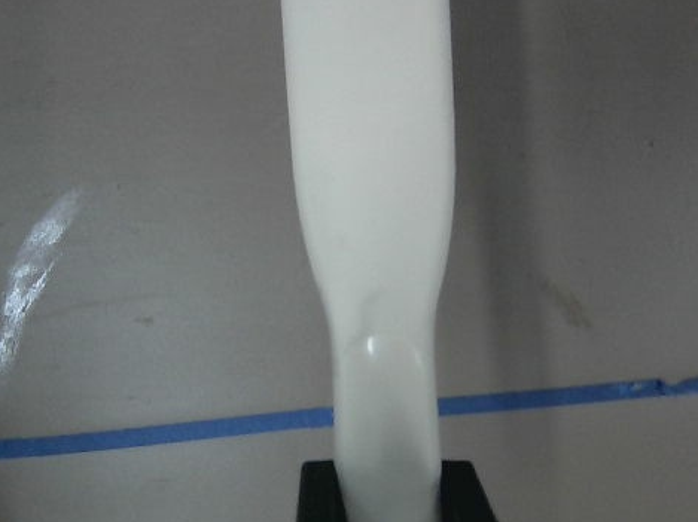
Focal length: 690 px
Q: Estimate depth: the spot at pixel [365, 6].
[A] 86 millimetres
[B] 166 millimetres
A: [B] 166 millimetres
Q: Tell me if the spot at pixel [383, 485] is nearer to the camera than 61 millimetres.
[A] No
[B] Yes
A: [A] No
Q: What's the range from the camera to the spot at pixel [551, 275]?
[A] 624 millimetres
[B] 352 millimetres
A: [B] 352 millimetres
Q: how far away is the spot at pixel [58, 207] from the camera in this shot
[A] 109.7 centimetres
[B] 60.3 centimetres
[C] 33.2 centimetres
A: [C] 33.2 centimetres
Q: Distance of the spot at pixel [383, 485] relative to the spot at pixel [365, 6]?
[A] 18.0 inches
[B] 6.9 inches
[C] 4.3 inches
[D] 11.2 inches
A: [C] 4.3 inches
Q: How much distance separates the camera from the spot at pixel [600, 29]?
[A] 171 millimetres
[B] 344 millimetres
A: [B] 344 millimetres
